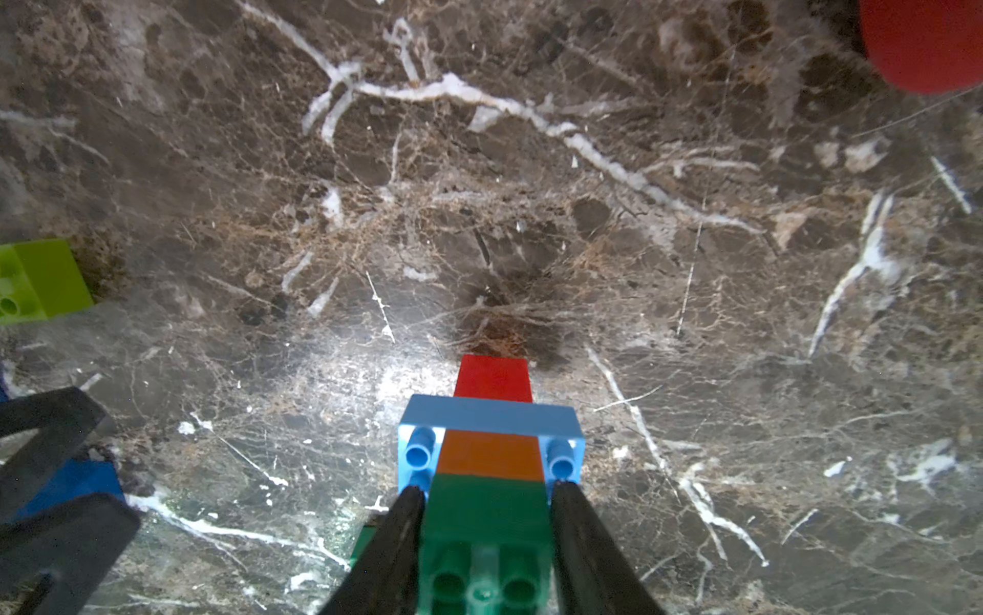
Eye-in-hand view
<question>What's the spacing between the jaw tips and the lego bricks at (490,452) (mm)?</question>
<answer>About 14 mm.</answer>
